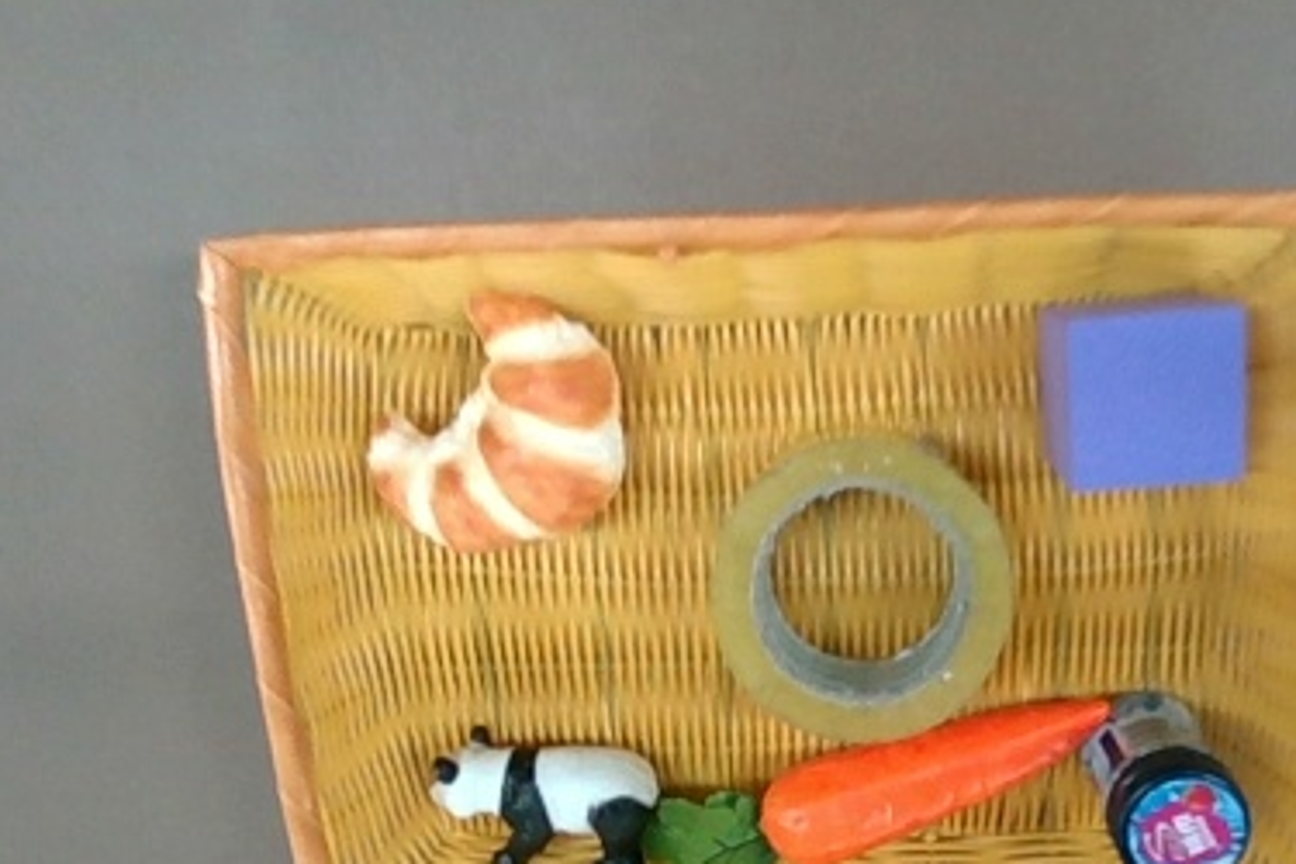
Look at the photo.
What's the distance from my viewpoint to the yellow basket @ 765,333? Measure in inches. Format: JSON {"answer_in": 20.4}
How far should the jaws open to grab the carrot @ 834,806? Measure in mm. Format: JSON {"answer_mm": 32}
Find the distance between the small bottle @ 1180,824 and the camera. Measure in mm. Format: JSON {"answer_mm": 462}
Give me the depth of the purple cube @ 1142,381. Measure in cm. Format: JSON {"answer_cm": 45.4}
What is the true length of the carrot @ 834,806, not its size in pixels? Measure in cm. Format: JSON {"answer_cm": 13.6}
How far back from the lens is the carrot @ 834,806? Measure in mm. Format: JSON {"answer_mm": 521}
